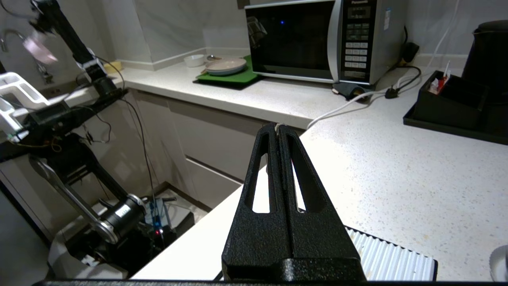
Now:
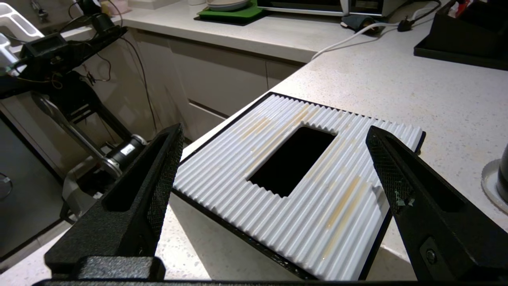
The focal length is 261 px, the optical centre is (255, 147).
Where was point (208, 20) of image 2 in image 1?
[207, 83]
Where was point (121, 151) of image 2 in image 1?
[116, 213]
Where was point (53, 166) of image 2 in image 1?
[41, 228]
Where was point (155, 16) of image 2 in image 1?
[156, 78]
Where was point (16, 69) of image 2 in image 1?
[18, 135]
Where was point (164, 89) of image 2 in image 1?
[161, 144]
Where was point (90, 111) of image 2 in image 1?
[87, 171]
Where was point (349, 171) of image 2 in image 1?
out of view
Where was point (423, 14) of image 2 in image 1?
[406, 82]
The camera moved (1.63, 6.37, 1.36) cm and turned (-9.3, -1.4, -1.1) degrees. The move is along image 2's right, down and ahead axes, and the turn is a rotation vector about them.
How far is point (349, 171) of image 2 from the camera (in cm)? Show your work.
Same point in image 1: out of view, so can't triangulate
Depth ≈ 15.1 cm
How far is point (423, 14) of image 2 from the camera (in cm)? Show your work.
Same point in image 1: (406, 82)
Lens distortion: small
Corrected for the turn = (406, 82) rotated by (9.3, 1.4, 1.1) degrees = (425, 37)
Parallax in y = 37 − 14 = 23 px
Pixels from centre = 37 − 147 = -110 px
Depth = (focal length × move down − pixels from centre × move ahead) ÷ parallax = (261 × 6.37 − (-110) × 1.36) ÷ 23 = (1662.57 − (-149.6)) ÷ 23 = 1812.17 ÷ 23 = 78.8 cm
